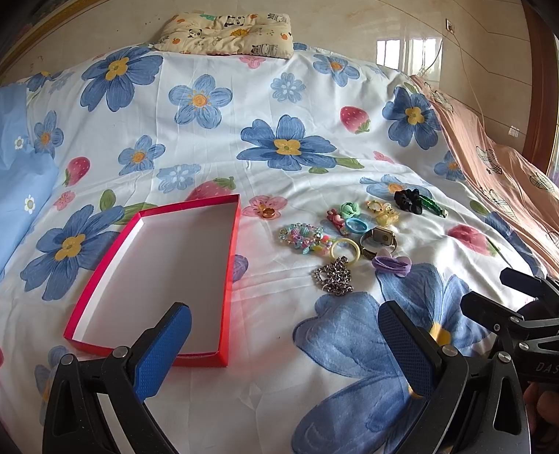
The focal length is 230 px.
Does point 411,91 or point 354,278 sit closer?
point 354,278

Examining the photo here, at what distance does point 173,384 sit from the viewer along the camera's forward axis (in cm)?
14.0

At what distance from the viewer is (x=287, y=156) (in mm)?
609

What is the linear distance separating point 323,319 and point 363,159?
22.10 inches

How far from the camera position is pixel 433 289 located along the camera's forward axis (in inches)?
8.33

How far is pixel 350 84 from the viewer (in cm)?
65.9

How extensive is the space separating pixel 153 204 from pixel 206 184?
0.421ft

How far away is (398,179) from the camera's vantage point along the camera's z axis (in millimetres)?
536

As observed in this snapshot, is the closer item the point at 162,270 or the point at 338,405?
the point at 338,405

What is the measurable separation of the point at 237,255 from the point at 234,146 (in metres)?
0.421

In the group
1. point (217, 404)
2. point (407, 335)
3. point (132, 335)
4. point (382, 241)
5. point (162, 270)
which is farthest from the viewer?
point (382, 241)

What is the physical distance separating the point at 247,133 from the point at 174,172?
246 mm

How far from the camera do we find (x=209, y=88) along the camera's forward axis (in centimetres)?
54.5

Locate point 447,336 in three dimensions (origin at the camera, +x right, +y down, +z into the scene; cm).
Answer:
(17.9, 11.4, 17.0)

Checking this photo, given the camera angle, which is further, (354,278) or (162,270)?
(162,270)

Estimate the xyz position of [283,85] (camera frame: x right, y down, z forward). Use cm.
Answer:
(1.0, -45.0, 61.7)

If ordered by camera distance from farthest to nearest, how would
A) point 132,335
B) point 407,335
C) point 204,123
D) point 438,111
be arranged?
point 438,111 → point 204,123 → point 132,335 → point 407,335

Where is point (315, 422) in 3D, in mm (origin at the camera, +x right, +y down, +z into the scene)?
(26, 148, 123)

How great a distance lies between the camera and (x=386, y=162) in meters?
0.626

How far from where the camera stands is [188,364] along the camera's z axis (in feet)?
0.513

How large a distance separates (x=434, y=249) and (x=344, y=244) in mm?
141

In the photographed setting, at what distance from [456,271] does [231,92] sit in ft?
2.254

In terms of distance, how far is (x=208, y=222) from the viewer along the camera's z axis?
1.206ft
